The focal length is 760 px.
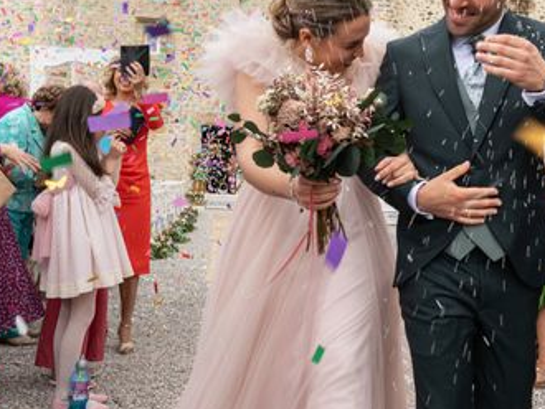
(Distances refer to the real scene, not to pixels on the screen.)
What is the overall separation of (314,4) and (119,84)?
3.63m

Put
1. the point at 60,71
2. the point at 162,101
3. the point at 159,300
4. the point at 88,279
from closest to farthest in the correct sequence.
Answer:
the point at 88,279
the point at 162,101
the point at 159,300
the point at 60,71

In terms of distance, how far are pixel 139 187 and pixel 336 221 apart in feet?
12.9

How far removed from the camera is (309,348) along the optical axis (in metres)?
2.94

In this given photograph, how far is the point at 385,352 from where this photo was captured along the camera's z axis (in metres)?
3.08

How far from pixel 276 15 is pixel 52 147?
2.38 m

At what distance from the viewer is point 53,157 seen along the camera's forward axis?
485 centimetres

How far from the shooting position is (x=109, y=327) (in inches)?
282

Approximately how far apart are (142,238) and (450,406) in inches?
176

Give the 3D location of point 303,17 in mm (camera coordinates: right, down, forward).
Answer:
(118, -717, 2897)

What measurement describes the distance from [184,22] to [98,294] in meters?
20.4

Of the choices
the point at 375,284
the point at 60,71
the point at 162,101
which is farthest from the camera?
the point at 60,71

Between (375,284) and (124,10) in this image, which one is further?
(124,10)

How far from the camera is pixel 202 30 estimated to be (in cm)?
2453

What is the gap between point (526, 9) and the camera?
25145mm

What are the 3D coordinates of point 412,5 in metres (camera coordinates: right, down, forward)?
(4.65, -6.62, 24.95)

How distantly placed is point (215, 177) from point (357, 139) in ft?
68.0

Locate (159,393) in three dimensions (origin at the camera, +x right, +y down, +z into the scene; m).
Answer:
(-0.78, 1.31, 5.30)

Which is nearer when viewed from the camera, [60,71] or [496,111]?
[496,111]

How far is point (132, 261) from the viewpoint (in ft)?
21.2

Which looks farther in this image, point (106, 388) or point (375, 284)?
point (106, 388)

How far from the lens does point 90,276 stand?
4825 mm

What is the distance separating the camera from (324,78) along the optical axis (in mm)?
2524
